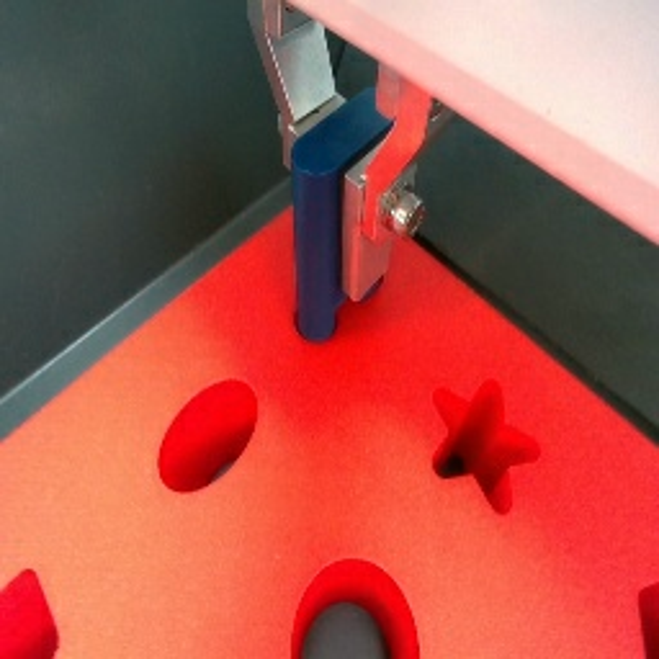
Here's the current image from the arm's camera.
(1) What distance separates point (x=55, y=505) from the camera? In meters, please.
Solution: 0.128 metres
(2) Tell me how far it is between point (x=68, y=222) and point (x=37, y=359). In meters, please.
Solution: 0.057 metres
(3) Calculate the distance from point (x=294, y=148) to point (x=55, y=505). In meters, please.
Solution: 0.114 metres
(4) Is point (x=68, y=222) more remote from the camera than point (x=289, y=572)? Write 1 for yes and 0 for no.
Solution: 1
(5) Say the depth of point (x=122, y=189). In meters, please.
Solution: 0.212 metres
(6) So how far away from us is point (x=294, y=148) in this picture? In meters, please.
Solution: 0.119 metres
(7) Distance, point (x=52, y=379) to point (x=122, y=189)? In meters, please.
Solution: 0.083 metres
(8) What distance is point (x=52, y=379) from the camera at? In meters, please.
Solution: 0.207 metres
